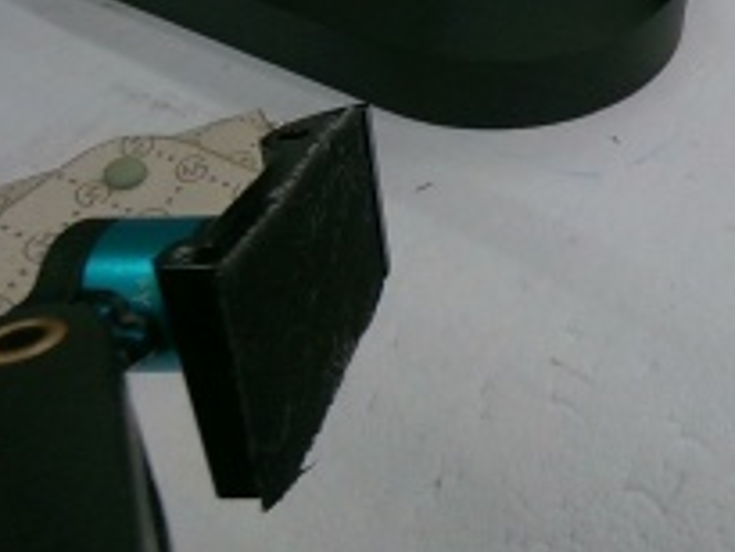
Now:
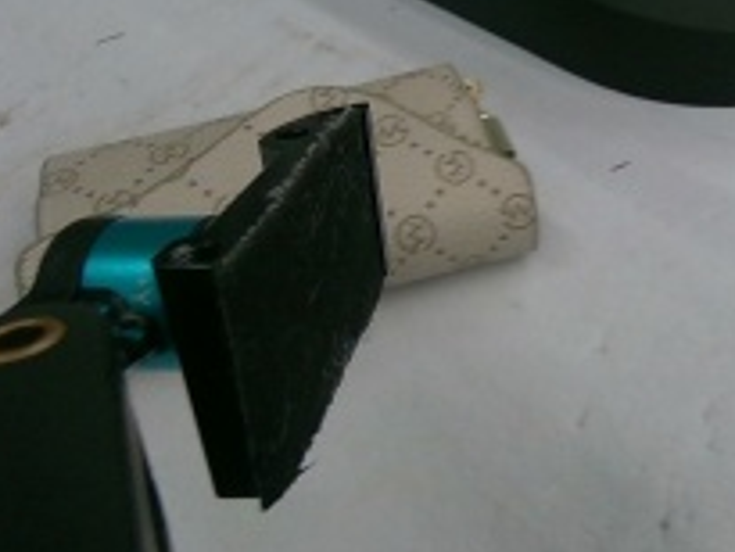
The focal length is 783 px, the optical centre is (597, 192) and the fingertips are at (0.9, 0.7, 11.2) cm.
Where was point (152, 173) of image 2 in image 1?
out of view
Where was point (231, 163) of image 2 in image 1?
[40, 208]
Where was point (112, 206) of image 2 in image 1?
out of view
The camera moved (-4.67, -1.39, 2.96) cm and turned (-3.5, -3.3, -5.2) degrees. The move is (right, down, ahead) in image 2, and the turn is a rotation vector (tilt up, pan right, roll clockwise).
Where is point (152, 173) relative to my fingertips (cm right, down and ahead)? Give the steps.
Match in image 1: out of view, so can't triangulate
Estimated depth ≈ 17.5 cm
Right of the camera = (x - centre x) * depth / focal length = (152 - 597) * 17.5 / 783 = -9.9 cm
Down from the camera = (y - centre y) * depth / focal length = (173 - 192) * 17.5 / 783 = -0.4 cm
From the fingertips = (right, down, depth) - fingertips = (-9.9, -0.4, 17.5) - (0.9, 0.7, 11.2) = (-10.8, -1.1, 6.3) cm
Between the fingers? no
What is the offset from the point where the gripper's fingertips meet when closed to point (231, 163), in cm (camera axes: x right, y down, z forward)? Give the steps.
Match in image 1: (40, 208)
Lens distortion: small
With the camera's turn undone = (40, 208) rotated by (3.5, 3.3, 5.2) degrees = (107, 114)
Parallax in x = 107 - 231 = -124 px
Pixels from centre = 107 - 597 = -490 px
Depth = (focal length * move right - pixels from centre * move ahead) / parallax = (783 * (-4.67) - (-490) * 2.96) / (-124) = (-3656.61 - (-1450.4)) / (-124) = -2206.21 / (-124) = 17.8 cm
Right of the camera = (x - centre x) * depth / focal length = (231 - 597) * 17.8 / 783 = -8.3 cm
Down from the camera = (y - centre y) * depth / focal length = (163 - 192) * 17.8 / 783 = -0.7 cm
From the fingertips = (right, down, depth) - fingertips = (-8.3, -0.7, 17.8) - (0.9, 0.7, 11.2) = (-9.2, -1.4, 6.6) cm
Between the fingers? no
